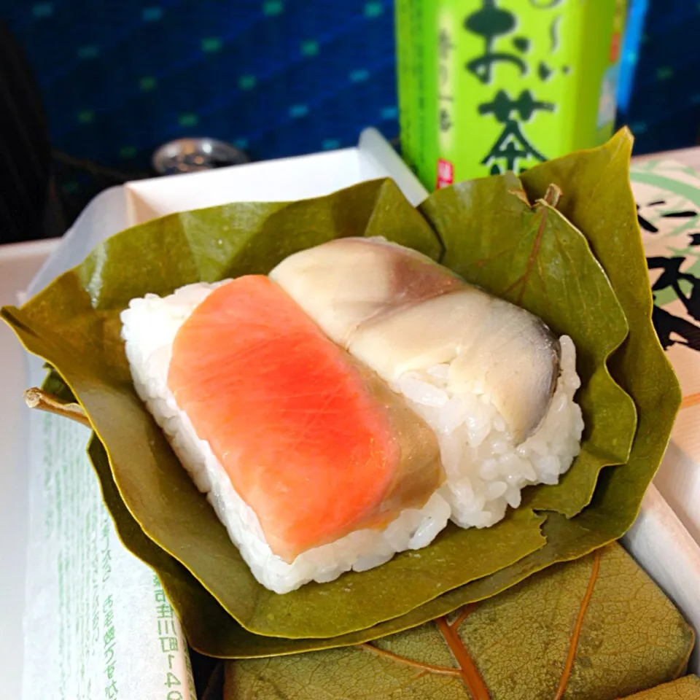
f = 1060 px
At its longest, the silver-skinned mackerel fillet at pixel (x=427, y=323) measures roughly 5 centimeters.
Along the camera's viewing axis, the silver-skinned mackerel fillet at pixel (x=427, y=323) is 17 centimeters out.
